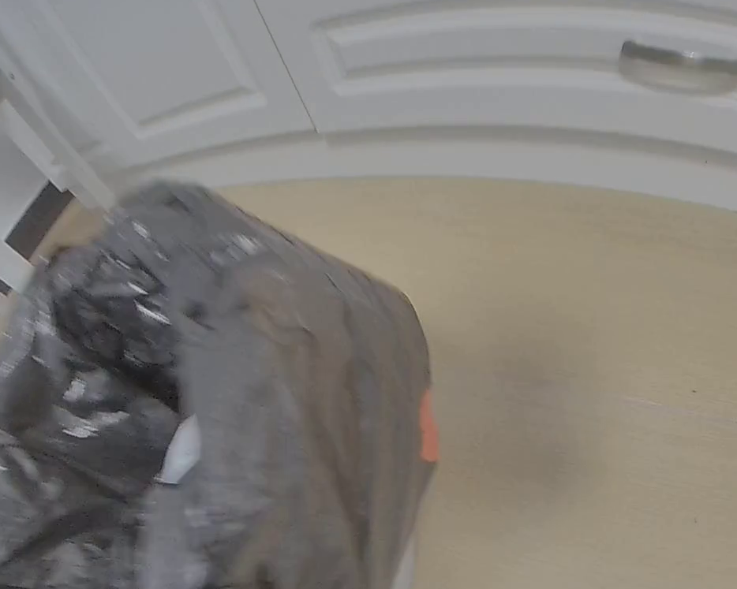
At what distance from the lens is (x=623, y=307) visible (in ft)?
1.064

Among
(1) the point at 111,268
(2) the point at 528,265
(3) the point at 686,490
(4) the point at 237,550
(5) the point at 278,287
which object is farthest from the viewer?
(2) the point at 528,265

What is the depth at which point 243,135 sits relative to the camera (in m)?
0.587

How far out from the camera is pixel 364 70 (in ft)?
1.426

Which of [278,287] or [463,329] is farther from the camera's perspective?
[463,329]

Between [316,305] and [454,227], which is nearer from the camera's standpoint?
[316,305]

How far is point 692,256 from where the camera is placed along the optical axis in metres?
0.330

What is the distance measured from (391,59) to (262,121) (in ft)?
0.694

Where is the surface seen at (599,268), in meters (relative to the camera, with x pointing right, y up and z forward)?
(0.218, 0.034, 0.359)

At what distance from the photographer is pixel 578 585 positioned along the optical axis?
0.673ft

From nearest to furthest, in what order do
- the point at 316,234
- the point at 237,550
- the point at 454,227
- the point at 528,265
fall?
the point at 237,550
the point at 528,265
the point at 454,227
the point at 316,234

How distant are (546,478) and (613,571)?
86mm

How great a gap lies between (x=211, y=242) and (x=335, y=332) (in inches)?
1.92

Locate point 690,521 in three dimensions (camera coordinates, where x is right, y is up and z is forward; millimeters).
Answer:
(224, -151, 198)

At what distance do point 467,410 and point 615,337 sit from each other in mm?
146

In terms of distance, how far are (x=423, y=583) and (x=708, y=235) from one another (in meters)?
0.433

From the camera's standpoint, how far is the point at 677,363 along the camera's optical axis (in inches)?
10.79

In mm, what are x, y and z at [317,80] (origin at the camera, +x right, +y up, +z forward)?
(-64, 243, 467)

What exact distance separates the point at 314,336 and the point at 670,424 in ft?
0.952

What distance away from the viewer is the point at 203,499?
77 mm

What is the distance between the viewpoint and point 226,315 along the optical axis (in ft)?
0.355

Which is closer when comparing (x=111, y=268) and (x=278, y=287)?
(x=278, y=287)

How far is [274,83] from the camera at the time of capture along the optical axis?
1.616ft
